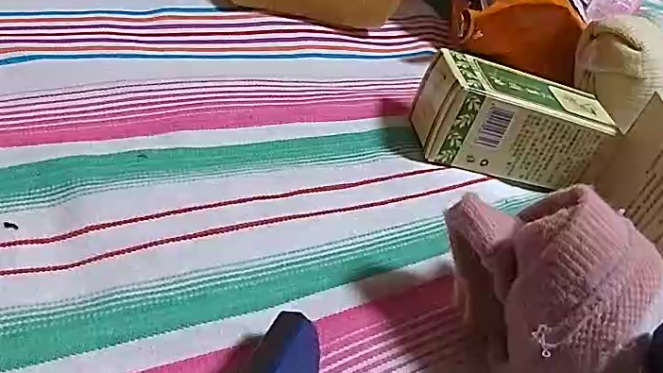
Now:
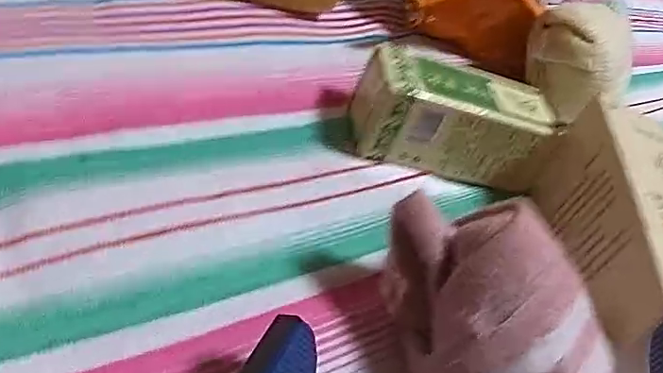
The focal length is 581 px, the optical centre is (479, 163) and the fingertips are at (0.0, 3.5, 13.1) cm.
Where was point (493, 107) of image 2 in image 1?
[557, 107]
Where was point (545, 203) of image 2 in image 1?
[613, 202]
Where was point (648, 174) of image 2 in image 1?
out of view
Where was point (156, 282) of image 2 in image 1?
[226, 279]
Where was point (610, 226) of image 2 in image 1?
out of view
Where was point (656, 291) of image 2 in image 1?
out of view
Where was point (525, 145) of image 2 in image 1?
[589, 146]
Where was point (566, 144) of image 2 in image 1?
[628, 144]
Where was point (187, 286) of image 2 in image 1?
[259, 284]
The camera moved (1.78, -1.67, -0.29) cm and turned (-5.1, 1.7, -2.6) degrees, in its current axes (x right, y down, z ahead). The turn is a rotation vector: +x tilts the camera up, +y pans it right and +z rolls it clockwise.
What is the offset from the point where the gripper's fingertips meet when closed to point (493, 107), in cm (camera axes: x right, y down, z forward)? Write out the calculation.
In image 1: (557, 107)
Lens distortion: small
With the camera's turn undone = (557, 107) rotated by (5.1, -1.7, 2.6) degrees = (544, 58)
Shift in x = 544 − 493 = 51 px
Pixels from centre = 544 − 479 = 65 px
Depth = (focal length × move right − pixels from centre × move ahead) / shift = (581 × 1.78 − 65 × (-0.29)) / 51 = (1034.18 − (-18.85)) / 51 = 1053.03 / 51 = 20.6 cm
Right of the camera = (x − centre x) × depth / focal length = (493 − 479) × 20.6 / 581 = 0.5 cm
Down from the camera = (y − centre y) × depth / focal length = (107 − 163) × 20.6 / 581 = -2.0 cm
From the fingertips = (right, down, depth) − fingertips = (0.5, -2.0, 20.6) − (0.0, 3.5, 13.1) = (0.5, -5.5, 7.5) cm
Would the fingertips close on that exact spot? no
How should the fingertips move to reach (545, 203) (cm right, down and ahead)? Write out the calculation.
In image 1: (613, 202)
Lens distortion: small
With the camera's turn undone = (613, 202) rotated by (5.1, -1.7, 2.6) degrees = (594, 156)
Shift in x = 594 − 545 = 49 px
Pixels from centre = 594 − 479 = 115 px
Depth = (focal length × move right − pixels from centre × move ahead) / shift = (581 × 1.78 − 115 × (-0.29)) / 49 = (1034.18 − (-33.35)) / 49 = 1067.53 / 49 = 21.8 cm
Right of the camera = (x − centre x) × depth / focal length = (545 − 479) × 21.8 / 581 = 2.5 cm
Down from the camera = (y − centre y) × depth / focal length = (203 − 163) × 21.8 / 581 = 1.5 cm
From the fingertips = (right, down, depth) − fingertips = (2.5, 1.5, 21.8) − (0.0, 3.5, 13.1) = (2.5, -2.0, 8.7) cm
Would the fingertips close on that exact spot? no
